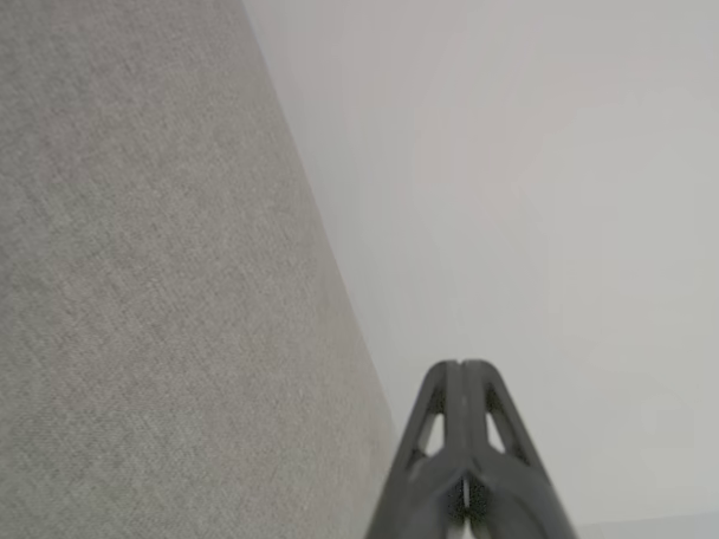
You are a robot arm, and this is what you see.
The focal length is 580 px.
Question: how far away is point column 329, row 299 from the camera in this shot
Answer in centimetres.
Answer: That's 39.2 centimetres.

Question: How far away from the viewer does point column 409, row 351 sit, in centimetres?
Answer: Looks like 65.9 centimetres.

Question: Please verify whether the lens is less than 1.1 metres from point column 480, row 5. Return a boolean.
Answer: True

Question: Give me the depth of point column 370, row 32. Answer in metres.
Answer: I'd say 0.515 metres.

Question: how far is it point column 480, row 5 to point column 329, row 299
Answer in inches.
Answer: approx 11.0 inches

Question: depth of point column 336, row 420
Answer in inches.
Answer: I'd estimate 14.3 inches.

